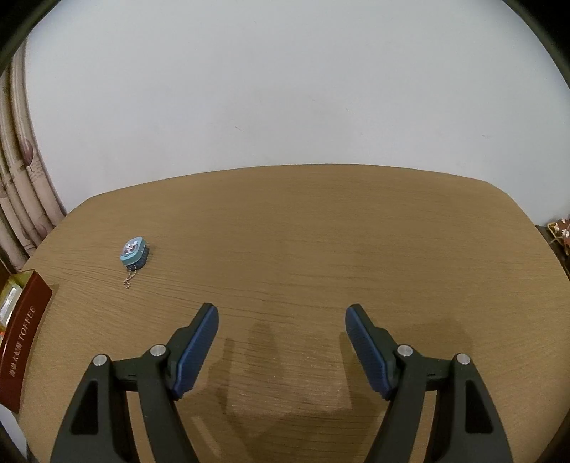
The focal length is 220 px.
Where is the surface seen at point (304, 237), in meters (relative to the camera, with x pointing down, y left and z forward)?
(-0.009, -0.022, 0.245)

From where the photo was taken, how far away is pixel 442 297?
160mm

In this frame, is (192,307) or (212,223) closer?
(192,307)

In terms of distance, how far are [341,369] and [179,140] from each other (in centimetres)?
50.2

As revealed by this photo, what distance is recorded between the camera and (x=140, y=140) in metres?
0.41

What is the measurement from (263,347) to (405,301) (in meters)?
0.12

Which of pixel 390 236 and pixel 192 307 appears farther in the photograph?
pixel 390 236

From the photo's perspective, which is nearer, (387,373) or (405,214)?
(387,373)

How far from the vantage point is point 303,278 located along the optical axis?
0.656 feet

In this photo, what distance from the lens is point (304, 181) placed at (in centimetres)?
35.8

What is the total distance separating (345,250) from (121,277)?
0.896 feet

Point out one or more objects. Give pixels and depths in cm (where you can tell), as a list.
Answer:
- curtain (21, 199)
- small blue keychain charm (134, 254): 22.1 cm
- bare wooden table (320, 249): 22.7 cm

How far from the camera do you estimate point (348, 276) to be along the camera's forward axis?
0.20m

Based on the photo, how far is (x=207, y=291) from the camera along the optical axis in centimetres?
19.8

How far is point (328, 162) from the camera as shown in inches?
16.07

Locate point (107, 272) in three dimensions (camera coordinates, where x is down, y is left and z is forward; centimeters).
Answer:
(3.8, 24.7, 23.0)

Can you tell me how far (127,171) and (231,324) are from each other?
560 mm

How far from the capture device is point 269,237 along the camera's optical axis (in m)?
0.25
